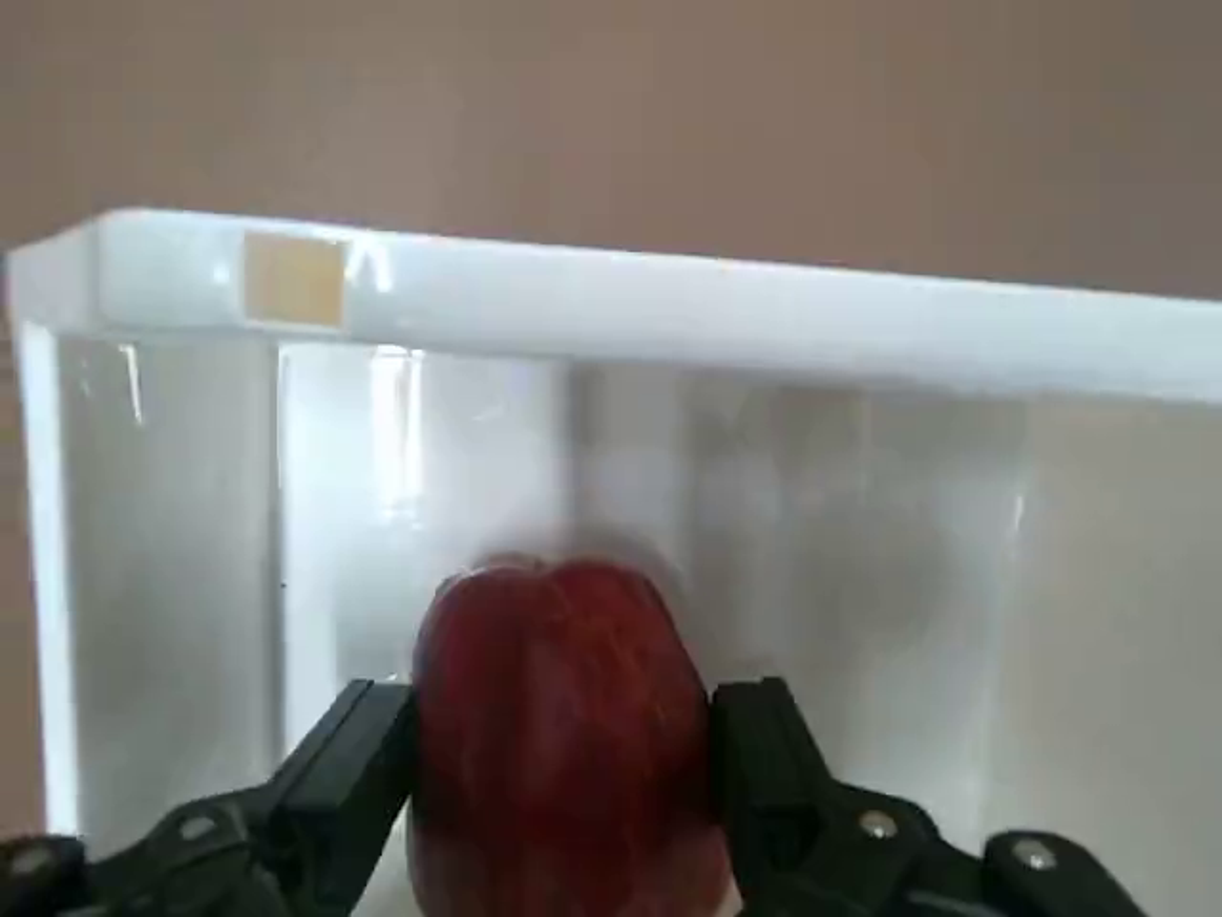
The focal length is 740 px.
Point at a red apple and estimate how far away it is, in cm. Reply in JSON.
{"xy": [562, 801], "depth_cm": 11.4}
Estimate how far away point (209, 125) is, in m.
0.171
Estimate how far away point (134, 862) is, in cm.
8.7
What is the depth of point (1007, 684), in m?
0.207
